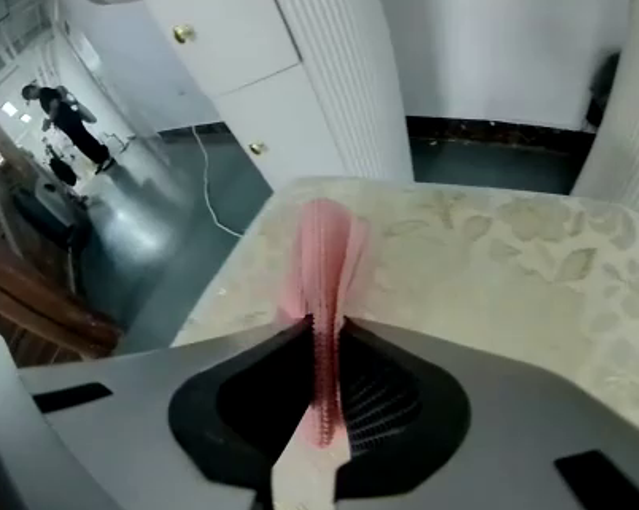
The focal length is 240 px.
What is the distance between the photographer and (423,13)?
0.387 metres

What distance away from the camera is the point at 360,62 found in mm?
285

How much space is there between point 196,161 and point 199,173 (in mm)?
200

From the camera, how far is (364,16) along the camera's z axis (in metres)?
0.237

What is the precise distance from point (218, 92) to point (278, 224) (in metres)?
0.303

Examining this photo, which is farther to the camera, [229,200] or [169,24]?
[229,200]

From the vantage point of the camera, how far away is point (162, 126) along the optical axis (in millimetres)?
1955

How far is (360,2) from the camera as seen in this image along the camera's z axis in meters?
0.218

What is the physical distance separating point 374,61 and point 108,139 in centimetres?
502.2

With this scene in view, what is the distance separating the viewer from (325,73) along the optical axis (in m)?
0.279

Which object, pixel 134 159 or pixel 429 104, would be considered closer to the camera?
pixel 429 104

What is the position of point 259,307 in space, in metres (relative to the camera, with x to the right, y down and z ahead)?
(-0.038, 0.034, 0.153)

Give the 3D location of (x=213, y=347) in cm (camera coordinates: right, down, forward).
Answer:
(-3.8, 3.5, 8.5)

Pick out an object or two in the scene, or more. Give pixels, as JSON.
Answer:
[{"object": "pink cloth", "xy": [323, 251]}, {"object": "seat", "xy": [544, 267]}]

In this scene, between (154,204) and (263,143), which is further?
(154,204)

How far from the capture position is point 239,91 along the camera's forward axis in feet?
0.990

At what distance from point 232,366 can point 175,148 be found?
2.279m

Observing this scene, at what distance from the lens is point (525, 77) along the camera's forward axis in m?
0.396
